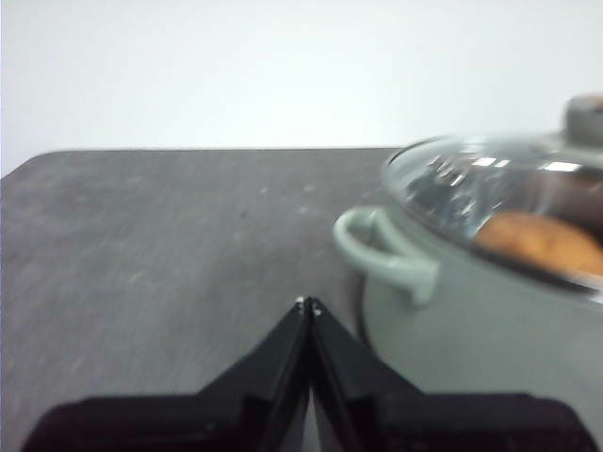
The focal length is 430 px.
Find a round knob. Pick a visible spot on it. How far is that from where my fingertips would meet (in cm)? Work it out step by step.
Where the fingertips would meet: at (308, 312), depth ≈ 13.3 cm
Round knob: at (585, 108), depth ≈ 23.4 cm
Forward = object depth - fingertip depth = 23.4 - 13.3 = 10.1 cm
Right of the fingertips ≈ 15.1 cm
Down from the fingertips ≈ -9.1 cm
Total distance = √(forward² + right² + down²) = √(10.1² + 15.1² + (-9.1)²) = 20.3 cm
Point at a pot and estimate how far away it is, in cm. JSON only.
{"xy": [467, 315], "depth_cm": 20.4}
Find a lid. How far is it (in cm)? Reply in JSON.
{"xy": [507, 217], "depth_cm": 31.5}
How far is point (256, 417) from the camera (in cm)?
6.3
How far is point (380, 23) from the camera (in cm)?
69.9
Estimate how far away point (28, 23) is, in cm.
63.5
